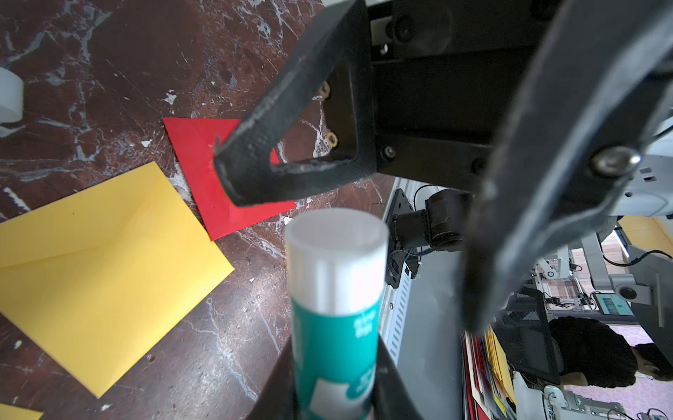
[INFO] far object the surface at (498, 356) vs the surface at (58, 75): the surface at (498, 356)
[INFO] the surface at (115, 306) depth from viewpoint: 160 mm
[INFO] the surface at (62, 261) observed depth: 147 mm
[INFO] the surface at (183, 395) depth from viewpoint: 176 mm
